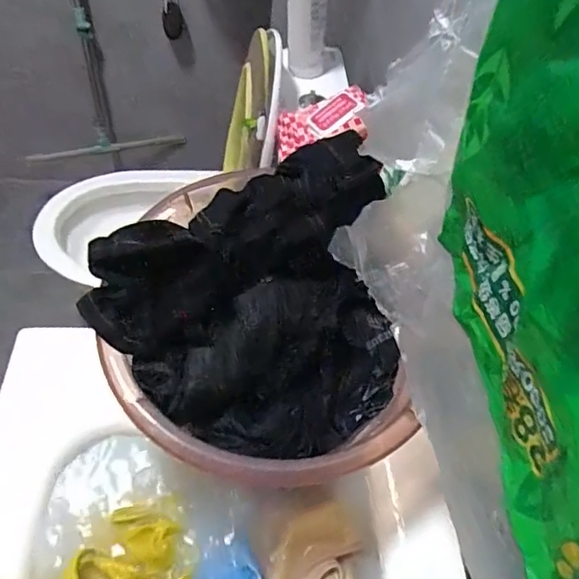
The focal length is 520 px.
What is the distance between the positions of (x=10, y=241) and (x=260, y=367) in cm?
137.9

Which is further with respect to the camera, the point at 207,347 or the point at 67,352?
the point at 67,352

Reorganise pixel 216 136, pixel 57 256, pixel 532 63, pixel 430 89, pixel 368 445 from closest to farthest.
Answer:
1. pixel 532 63
2. pixel 430 89
3. pixel 368 445
4. pixel 57 256
5. pixel 216 136

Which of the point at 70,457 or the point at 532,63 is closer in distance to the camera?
the point at 532,63

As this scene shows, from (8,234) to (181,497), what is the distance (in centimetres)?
134.8

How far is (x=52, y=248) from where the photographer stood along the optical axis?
1146 millimetres

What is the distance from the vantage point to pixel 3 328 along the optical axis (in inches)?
59.76

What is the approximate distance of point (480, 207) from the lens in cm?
24.8

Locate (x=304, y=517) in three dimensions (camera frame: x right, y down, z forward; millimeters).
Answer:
(16, 224, 525)

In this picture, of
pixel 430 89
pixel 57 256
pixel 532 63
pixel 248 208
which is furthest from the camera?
pixel 57 256

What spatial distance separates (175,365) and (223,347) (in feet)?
0.147

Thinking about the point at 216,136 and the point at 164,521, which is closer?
the point at 164,521

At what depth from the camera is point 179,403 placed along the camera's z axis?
1.516 feet

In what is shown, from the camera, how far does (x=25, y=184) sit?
5.406 feet

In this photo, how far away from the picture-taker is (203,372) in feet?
1.557

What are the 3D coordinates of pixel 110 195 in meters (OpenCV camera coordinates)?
(-0.442, -0.233, 1.333)

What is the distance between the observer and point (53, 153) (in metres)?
1.618

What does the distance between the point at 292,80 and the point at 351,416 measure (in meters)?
0.734

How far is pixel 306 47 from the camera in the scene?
38.76 inches

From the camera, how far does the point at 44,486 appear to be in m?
0.519

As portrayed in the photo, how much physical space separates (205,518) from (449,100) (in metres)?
0.439

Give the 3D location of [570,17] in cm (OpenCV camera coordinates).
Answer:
(10.0, -9.7, 17.6)

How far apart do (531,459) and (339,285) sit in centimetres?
35.3
